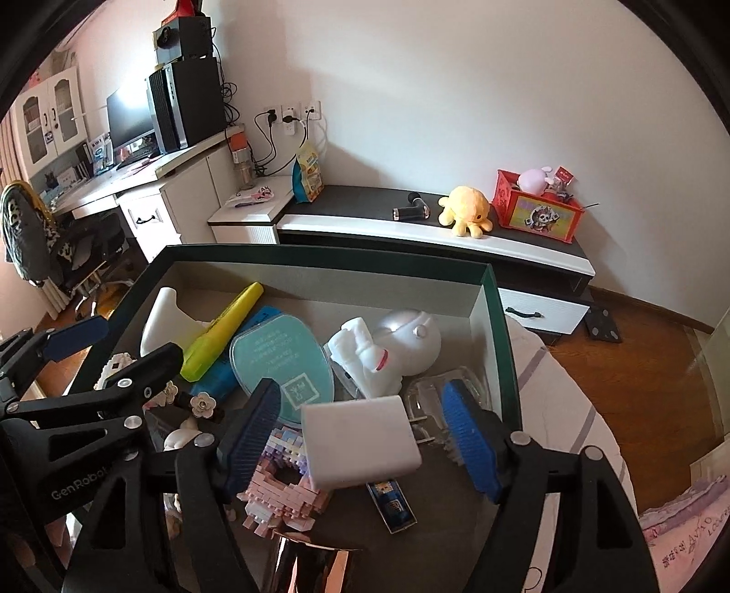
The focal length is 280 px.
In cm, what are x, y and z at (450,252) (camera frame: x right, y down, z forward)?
(28.4, -18.7, 83.7)

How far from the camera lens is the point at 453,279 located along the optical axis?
18.9 centimetres

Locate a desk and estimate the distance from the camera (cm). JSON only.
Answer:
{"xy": [137, 182], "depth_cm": 63.5}

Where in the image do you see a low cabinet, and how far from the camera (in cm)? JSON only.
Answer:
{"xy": [410, 227], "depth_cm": 84.8}

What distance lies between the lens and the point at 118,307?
160 millimetres

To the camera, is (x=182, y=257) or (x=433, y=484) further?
(x=182, y=257)

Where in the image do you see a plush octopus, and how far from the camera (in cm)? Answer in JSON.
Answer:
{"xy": [467, 217], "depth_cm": 80.8}

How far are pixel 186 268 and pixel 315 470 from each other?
0.213 m

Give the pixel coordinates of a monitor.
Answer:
[130, 116]

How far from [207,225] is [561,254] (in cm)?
129.7

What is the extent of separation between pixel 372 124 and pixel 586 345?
52.16 inches

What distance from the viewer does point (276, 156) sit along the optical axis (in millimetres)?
1025

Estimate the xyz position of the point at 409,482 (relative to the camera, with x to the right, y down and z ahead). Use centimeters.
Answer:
(2.7, 9.3, 13.1)

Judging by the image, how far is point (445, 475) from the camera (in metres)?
0.131

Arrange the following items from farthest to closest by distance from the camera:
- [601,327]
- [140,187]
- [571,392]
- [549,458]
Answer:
[601,327]
[140,187]
[571,392]
[549,458]

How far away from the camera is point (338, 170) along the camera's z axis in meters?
1.062

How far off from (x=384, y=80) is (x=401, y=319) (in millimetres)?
1031

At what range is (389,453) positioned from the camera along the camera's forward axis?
0.100 metres

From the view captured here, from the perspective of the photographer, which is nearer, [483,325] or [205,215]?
[483,325]

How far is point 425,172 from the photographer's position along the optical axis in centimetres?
99.8

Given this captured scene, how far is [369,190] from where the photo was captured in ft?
3.453
